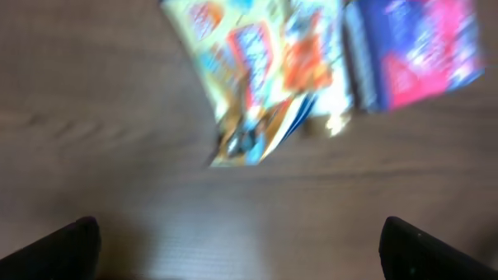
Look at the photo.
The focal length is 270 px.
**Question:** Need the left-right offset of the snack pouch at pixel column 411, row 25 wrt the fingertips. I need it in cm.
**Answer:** 18.7cm right

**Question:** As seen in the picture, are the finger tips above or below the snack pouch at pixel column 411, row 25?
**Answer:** below

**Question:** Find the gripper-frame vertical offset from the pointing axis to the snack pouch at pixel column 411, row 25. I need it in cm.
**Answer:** 5.5cm up

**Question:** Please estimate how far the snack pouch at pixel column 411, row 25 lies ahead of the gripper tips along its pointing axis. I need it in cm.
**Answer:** roughly 23.5cm

